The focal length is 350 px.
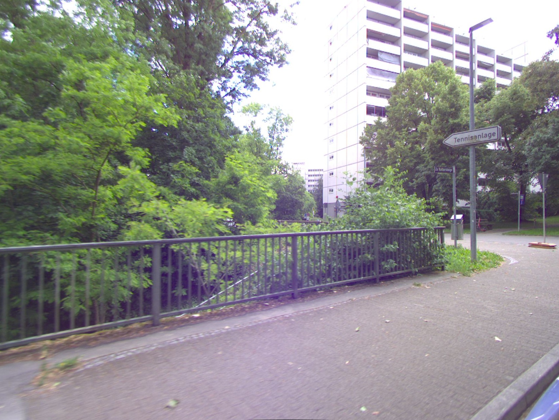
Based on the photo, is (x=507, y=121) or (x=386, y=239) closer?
(x=386, y=239)

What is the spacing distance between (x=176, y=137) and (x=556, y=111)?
2689 cm

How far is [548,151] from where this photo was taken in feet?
74.8

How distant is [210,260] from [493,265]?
8831 mm

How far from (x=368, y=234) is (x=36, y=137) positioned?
9.02 metres

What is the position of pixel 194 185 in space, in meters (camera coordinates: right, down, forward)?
(-3.38, -0.94, 13.99)

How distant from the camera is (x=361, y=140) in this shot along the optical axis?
40432mm

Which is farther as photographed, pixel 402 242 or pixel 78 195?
pixel 78 195

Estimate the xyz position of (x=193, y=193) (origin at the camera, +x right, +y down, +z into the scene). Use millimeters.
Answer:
(-3388, -629, 13761)

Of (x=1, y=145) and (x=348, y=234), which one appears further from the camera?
(x=1, y=145)

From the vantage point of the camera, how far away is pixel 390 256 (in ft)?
22.9

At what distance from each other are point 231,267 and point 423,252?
25.5 feet

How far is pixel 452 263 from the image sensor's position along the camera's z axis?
8.15 m

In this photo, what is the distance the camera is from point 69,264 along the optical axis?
29.1 ft

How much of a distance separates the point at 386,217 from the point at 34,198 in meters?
10.1

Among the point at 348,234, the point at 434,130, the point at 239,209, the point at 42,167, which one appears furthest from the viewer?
the point at 434,130

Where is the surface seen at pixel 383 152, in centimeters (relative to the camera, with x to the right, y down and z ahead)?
(1179, -624, 3884)

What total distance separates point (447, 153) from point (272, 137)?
20769 millimetres

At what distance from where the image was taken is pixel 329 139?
56.6 m

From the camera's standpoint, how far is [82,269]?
30.8ft

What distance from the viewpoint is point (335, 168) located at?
54528 mm

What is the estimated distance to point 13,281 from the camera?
10.3m

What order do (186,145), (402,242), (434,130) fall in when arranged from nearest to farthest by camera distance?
(402,242), (186,145), (434,130)
